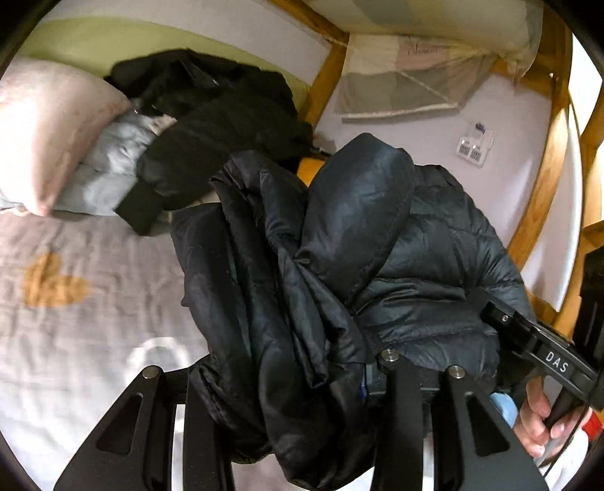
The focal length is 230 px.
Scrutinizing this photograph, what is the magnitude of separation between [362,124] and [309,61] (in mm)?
432

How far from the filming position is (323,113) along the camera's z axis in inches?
39.83

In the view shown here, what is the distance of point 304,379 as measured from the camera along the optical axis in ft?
0.247

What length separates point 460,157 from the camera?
58.6 centimetres

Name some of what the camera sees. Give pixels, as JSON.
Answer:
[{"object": "pale heart-print bedsheet", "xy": [76, 302]}]

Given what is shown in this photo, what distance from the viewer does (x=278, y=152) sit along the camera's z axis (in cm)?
62.3

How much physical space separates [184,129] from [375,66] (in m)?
0.772

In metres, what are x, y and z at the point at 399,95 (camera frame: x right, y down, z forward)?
(0.349, -0.545, 0.626)

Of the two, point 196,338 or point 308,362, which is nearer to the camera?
point 308,362

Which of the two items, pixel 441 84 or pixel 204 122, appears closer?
pixel 204 122

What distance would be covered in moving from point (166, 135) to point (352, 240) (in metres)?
0.466

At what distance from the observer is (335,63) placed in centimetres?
86.1

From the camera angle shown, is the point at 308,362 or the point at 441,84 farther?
the point at 441,84

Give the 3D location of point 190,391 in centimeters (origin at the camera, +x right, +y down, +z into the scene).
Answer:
(-3.6, 4.6, 6.0)

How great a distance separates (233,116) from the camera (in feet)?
1.543

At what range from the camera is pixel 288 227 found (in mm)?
110

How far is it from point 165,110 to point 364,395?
674 mm

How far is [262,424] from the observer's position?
6.3 cm
